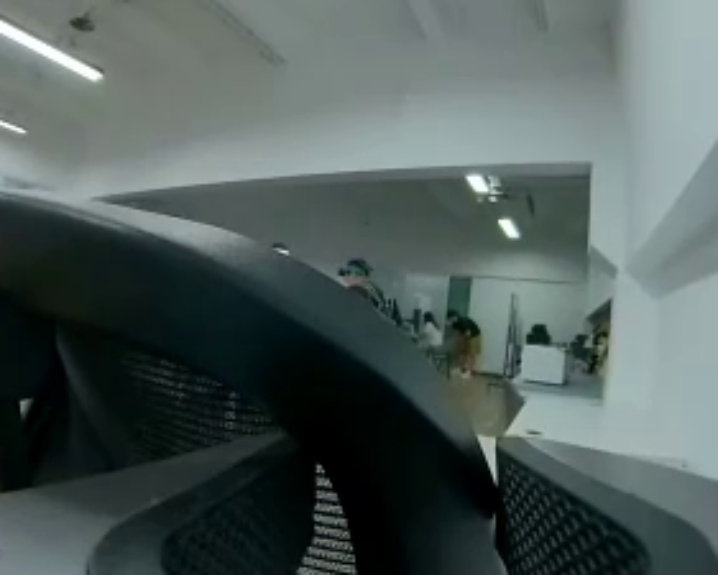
camera range to point (379, 39): 2.76 meters
distance point (445, 267) to point (489, 323): 1.02 meters
point (445, 267) depth: 5.45 meters
point (650, 49)-to-point (433, 11) depth gap: 1.33 meters
depth to point (215, 1): 2.54 meters
point (522, 126) distance to camera: 2.12 meters
